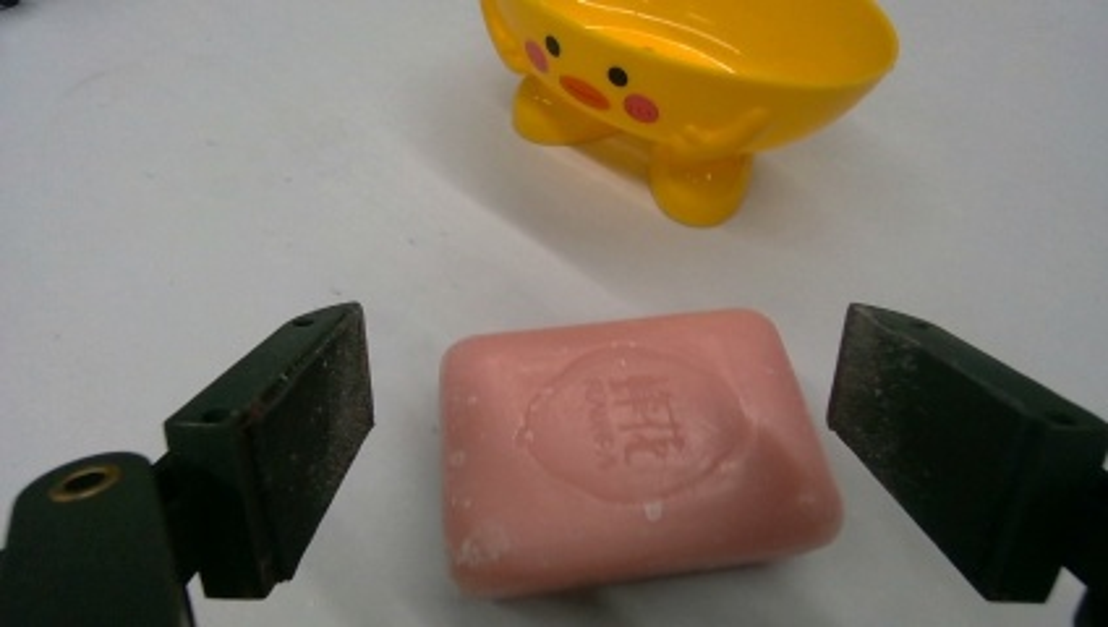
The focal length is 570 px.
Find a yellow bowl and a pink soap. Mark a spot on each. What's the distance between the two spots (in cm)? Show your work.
Yellow bowl: at (717, 77), depth ~ 13.1 cm
Pink soap: at (636, 463), depth ~ 10.8 cm
Difference in the image plane ~ 8.6 cm
Depth difference = 13.1 - 10.8 = 2.3 cm
Straight-line distance = sqrt(difference in the image plane**2 + depth difference**2) = sqrt(8.6**2 + 2.3**2) = 8.9 cm
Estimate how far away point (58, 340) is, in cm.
15.5
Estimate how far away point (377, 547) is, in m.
0.127
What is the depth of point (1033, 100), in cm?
21.6
